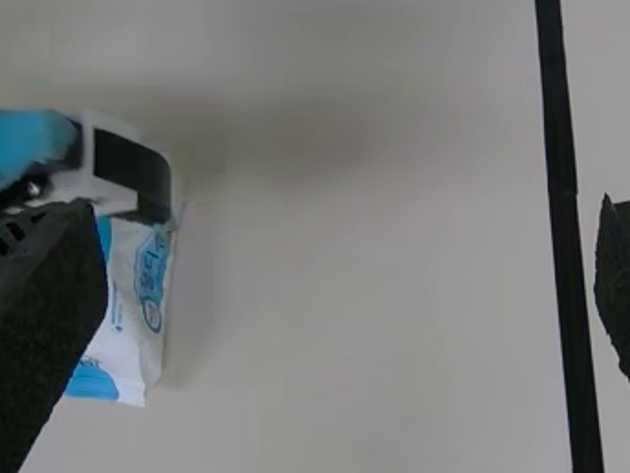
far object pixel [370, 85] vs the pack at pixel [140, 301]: Pixel [370, 85]
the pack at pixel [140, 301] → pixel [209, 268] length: 2.2 inches
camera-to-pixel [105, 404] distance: 17.4 inches
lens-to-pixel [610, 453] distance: 15.8 inches
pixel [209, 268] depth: 18.3 inches
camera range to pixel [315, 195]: 18.6 inches
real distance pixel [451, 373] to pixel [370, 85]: 8.0 inches
